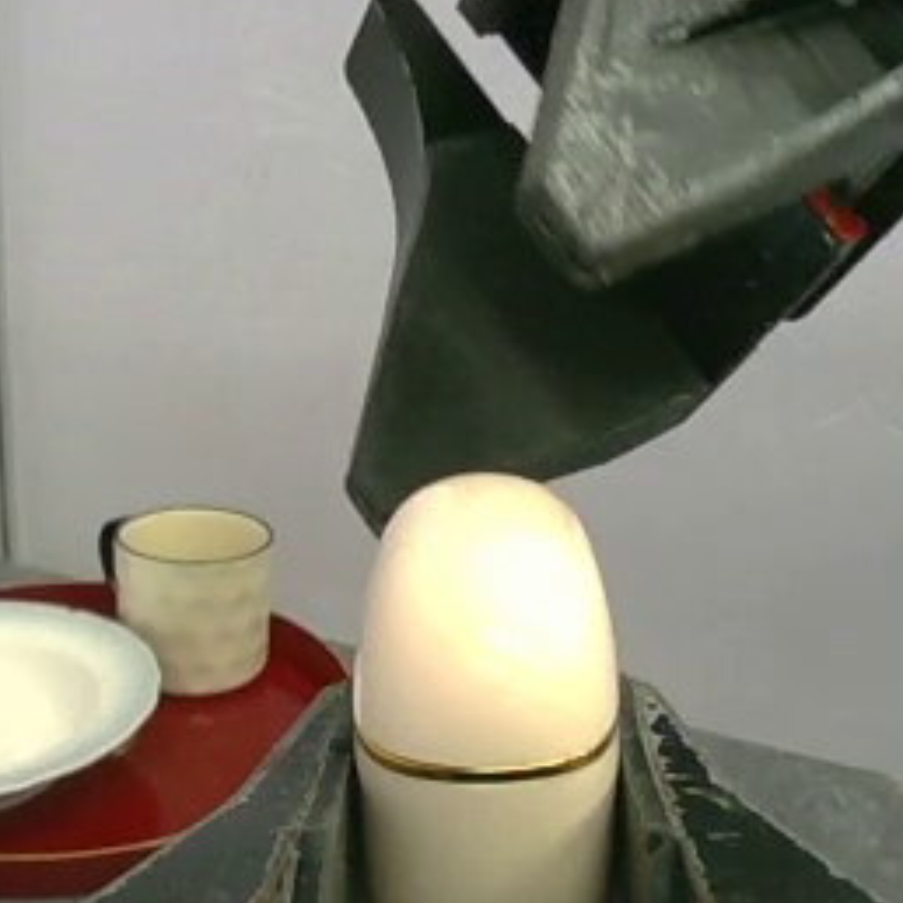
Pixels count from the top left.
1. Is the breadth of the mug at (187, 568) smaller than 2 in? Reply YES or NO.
NO
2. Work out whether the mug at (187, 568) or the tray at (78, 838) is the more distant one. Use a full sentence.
Out of the mug at (187, 568) and the tray at (78, 838), the one further from the camera is the mug.
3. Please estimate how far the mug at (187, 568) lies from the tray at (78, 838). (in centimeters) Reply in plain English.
Straight-line distance, the mug at (187, 568) to the tray at (78, 838): 16.3 cm.
